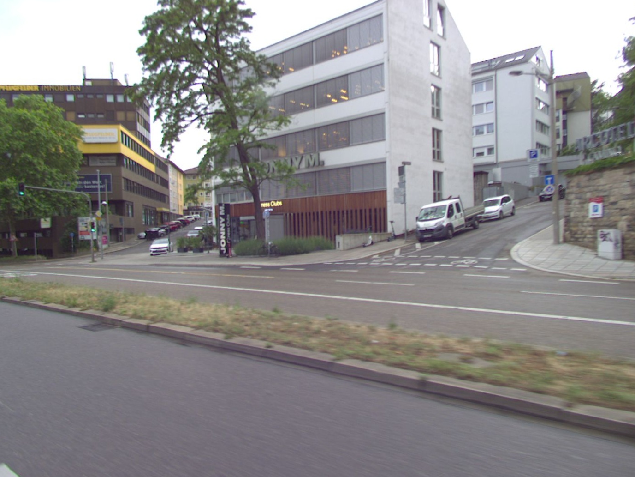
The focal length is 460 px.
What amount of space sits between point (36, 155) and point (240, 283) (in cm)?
4588

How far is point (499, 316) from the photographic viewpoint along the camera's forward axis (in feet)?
27.1

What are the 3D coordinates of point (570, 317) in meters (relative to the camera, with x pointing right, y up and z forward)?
(4.28, -1.30, 7.94)

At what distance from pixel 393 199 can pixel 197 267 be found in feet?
45.8

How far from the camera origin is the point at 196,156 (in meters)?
26.3

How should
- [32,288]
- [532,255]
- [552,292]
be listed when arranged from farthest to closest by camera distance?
[532,255], [32,288], [552,292]

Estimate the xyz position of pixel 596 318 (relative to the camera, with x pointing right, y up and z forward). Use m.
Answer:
(4.66, -1.30, 7.87)

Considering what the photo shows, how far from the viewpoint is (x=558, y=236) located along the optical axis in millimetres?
21114

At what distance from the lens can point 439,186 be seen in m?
38.0

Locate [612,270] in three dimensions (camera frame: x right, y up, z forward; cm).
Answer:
(961, -102, 1536)

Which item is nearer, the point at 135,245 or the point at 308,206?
the point at 308,206

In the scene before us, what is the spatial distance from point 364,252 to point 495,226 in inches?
378

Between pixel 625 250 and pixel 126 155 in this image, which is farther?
pixel 126 155

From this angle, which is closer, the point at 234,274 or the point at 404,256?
the point at 234,274

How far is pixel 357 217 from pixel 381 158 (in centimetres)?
446

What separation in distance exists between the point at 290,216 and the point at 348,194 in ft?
23.1

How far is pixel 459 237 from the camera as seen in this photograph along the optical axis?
27.5m

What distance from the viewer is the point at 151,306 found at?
30.2 ft

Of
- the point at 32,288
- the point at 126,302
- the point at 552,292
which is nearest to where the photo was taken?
the point at 126,302

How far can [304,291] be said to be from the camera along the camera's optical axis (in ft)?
42.3

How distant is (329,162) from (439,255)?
15374mm

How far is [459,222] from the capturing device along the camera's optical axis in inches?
1123

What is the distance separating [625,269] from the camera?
15448 mm
